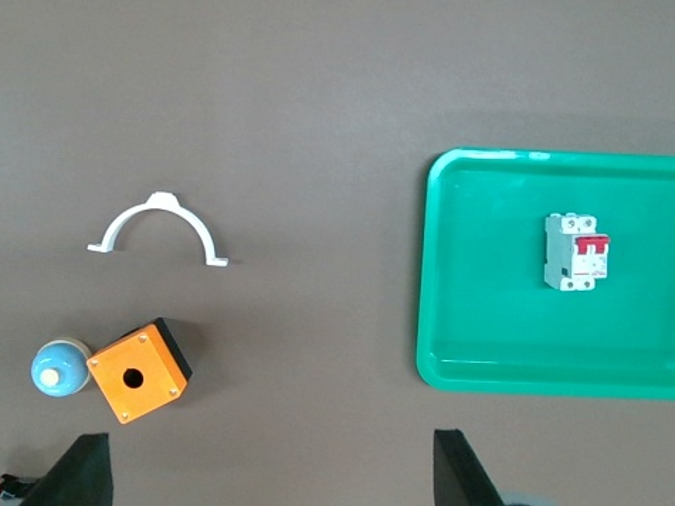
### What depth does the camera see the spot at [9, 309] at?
606 millimeters

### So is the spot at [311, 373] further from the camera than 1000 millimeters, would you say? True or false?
False

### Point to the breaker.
[576, 251]

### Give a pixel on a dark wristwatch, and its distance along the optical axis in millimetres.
No dark wristwatch in view

